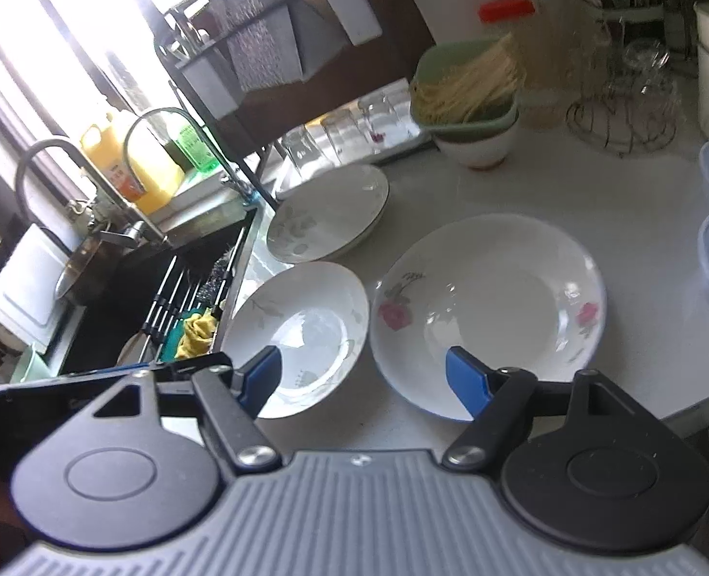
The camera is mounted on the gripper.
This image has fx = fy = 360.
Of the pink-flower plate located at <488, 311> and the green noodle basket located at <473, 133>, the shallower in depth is the pink-flower plate.
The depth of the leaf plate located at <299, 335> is 394 millimetres.
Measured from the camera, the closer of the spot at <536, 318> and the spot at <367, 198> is the spot at <536, 318>.
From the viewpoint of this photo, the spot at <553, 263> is 280 millimetres away.
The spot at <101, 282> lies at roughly 789 millimetres from the camera.
